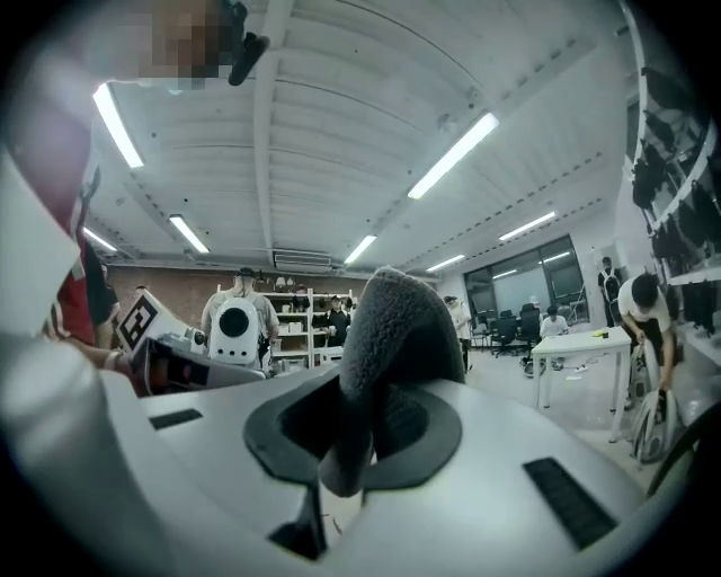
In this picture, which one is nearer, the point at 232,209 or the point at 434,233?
the point at 232,209

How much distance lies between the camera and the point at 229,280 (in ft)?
11.97

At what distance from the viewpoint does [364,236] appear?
11.160ft

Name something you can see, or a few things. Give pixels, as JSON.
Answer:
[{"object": "cloth", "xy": [397, 333]}]

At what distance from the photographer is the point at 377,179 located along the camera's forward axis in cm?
200.6

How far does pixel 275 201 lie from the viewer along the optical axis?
2207 mm

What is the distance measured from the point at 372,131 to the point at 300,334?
373.6 centimetres

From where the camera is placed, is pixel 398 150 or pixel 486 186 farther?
pixel 486 186

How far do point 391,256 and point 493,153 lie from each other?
3.28 m

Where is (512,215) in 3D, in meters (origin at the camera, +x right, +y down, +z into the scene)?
(2.838, -1.235, 2.409)

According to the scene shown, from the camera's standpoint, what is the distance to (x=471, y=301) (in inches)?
195.44

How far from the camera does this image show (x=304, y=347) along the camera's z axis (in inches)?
148.15

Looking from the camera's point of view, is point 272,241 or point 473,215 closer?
point 473,215

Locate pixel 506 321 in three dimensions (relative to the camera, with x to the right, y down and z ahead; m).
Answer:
(3.724, 1.008, 3.460)

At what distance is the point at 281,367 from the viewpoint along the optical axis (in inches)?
125.55

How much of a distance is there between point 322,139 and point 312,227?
5.588 feet

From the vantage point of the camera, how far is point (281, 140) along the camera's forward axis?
1338 mm

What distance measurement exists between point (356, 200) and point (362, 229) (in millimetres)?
814
